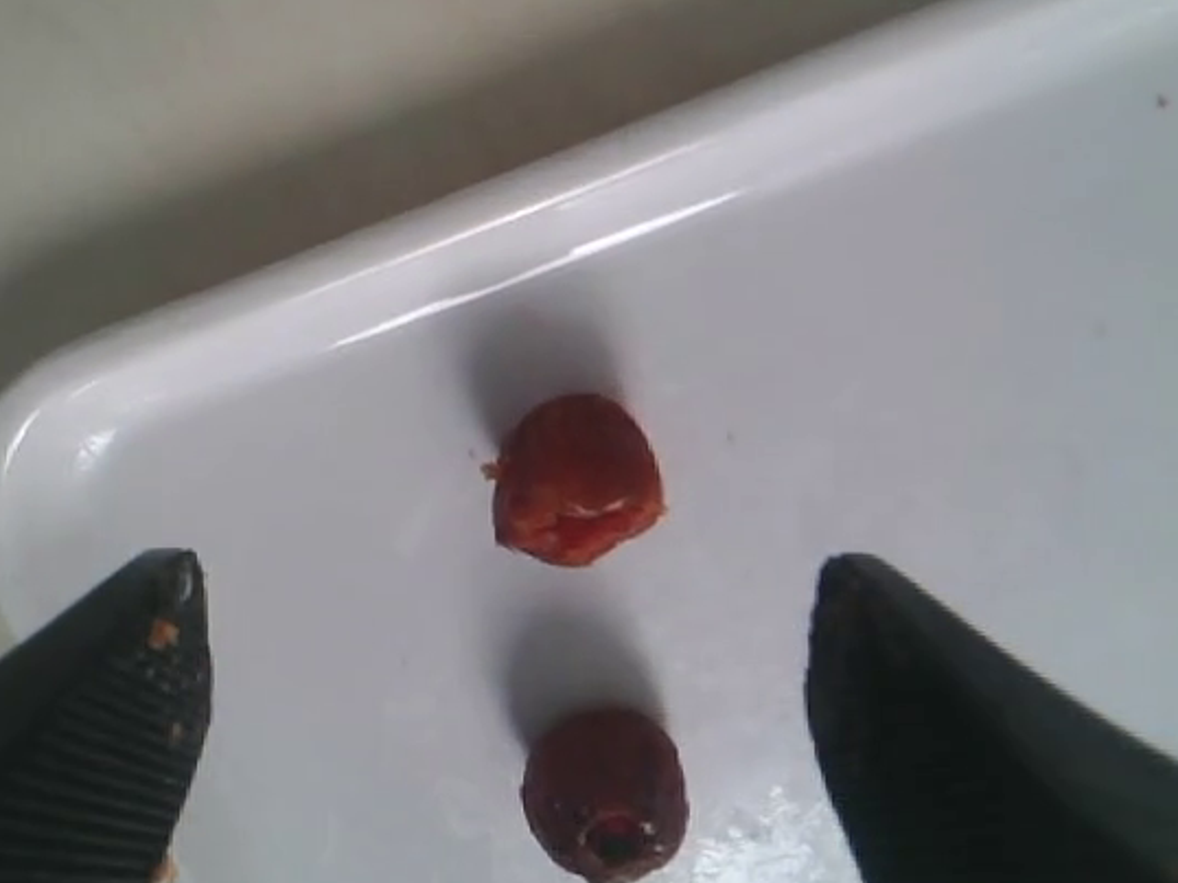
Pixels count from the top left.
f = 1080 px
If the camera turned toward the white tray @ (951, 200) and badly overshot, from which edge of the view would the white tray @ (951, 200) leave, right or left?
left
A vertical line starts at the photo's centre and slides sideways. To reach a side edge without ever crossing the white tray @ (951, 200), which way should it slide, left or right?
left
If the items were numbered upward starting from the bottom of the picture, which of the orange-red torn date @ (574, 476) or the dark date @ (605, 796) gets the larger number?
the orange-red torn date
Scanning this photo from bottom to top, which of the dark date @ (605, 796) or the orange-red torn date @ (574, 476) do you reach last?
the orange-red torn date
